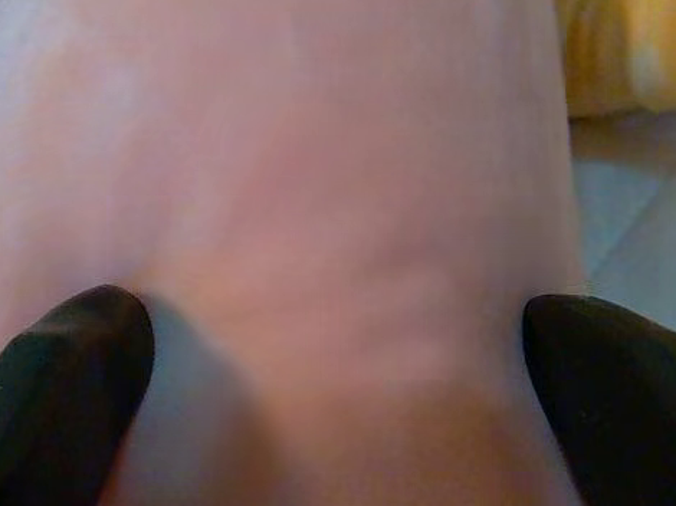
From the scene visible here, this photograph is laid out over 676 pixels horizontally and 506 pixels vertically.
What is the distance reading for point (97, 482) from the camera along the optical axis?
7.5 centimetres

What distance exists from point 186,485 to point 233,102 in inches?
2.49

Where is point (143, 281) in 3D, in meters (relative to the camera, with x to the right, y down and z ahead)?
(-0.034, 0.005, 0.098)

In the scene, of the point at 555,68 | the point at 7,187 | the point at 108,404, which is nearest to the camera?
the point at 108,404

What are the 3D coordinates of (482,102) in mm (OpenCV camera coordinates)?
(26, -27, 109)

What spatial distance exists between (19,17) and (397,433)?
112 mm

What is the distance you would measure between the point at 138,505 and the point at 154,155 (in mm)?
57

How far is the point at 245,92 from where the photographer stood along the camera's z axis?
0.332ft

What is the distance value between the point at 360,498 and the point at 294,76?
0.226ft

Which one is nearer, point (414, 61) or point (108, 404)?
point (108, 404)

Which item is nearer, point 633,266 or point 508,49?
point 508,49

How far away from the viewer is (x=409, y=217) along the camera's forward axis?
0.320 ft

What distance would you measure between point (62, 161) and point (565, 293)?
9.5 cm

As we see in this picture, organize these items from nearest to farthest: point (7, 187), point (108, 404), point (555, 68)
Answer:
point (108, 404), point (7, 187), point (555, 68)

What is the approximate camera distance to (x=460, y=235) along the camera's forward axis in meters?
0.100

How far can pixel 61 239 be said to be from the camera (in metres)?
0.100

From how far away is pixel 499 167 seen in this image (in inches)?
4.21

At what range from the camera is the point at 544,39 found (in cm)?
13.2

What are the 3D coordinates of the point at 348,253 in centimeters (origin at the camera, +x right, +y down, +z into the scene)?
(0.2, 0.0, 9.5)

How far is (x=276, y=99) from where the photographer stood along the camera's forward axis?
0.100 metres

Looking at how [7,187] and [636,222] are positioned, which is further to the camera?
[636,222]

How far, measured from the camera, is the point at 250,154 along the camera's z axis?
9.9 cm

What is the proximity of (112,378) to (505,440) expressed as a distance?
2.34 inches
